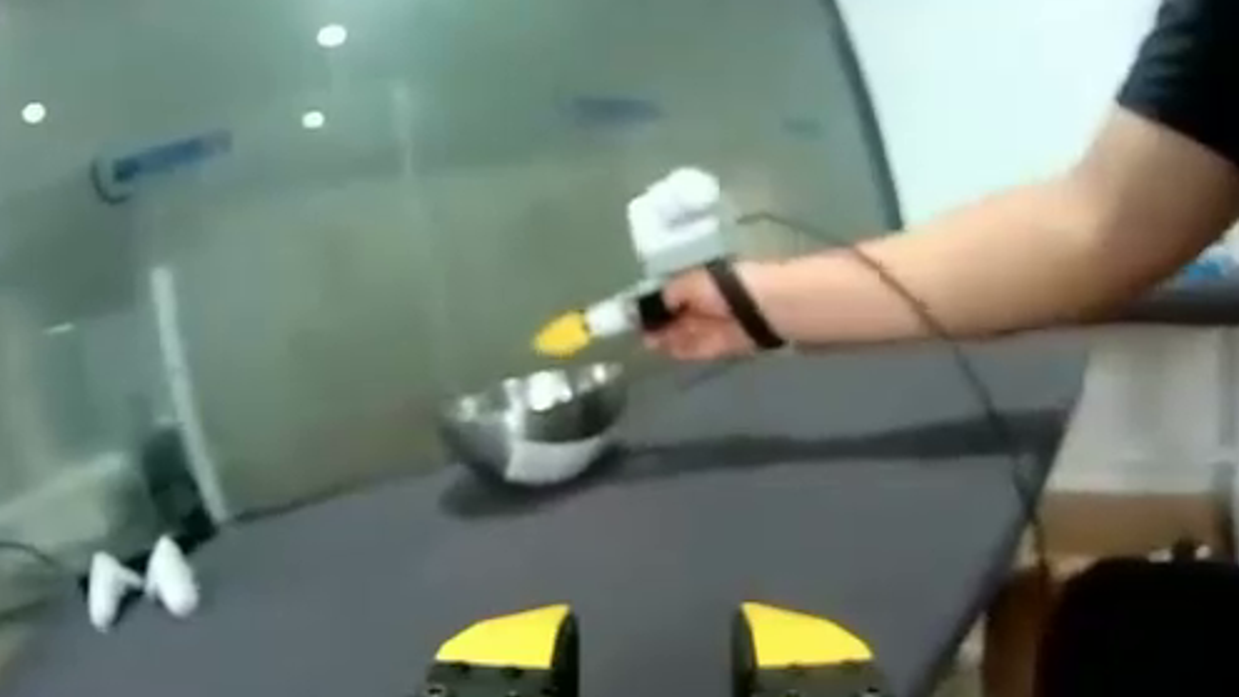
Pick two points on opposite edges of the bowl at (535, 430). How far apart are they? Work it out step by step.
Actual size ≈ 16.3 cm
Opposite edges: (450, 451), (621, 411)
Size in the image = √((621 - 450)² + (451 - 411)²) = 176 px
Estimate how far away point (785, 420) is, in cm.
53.4
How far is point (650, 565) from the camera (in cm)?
30.7
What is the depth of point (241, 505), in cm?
57.4
